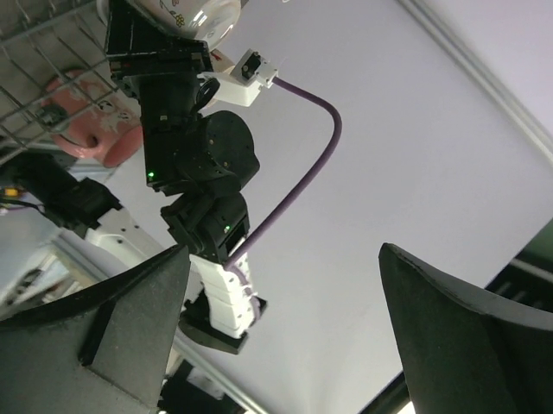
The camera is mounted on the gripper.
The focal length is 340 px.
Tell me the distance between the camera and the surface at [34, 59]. about 39.6 cm
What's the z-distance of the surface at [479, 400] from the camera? about 7.4 cm
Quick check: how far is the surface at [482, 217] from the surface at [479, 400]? about 93.0 cm
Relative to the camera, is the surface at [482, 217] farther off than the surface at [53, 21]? yes
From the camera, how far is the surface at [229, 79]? about 35.6 cm
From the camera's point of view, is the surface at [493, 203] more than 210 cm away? no
